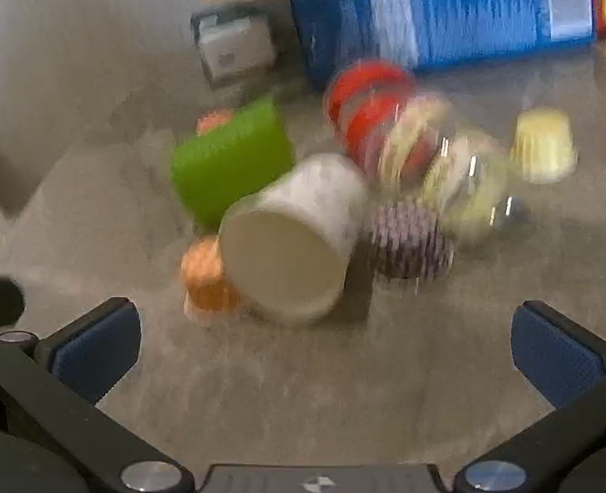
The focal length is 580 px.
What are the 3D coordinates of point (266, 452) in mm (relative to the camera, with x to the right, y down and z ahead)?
(-16, 90, 245)

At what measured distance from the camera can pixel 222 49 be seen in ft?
2.074

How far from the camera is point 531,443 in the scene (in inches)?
2.55

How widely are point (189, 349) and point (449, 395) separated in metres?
0.139

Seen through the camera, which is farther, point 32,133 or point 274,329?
point 32,133

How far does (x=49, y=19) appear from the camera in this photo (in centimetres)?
73.6

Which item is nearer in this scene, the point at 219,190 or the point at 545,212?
the point at 545,212

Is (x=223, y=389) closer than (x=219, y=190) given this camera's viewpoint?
Yes

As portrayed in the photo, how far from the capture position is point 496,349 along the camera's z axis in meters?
0.259

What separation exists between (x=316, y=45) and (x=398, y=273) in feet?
0.993

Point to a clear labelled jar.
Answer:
(453, 160)

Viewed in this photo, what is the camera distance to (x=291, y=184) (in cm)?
30.0

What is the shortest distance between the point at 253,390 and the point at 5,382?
206 mm

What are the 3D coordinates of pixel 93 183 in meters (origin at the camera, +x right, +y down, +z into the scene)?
(-0.190, -0.053, 0.509)

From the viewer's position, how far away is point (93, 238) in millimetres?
425

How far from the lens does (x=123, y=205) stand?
46.0cm

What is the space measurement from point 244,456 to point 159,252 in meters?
0.186

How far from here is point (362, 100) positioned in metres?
0.383
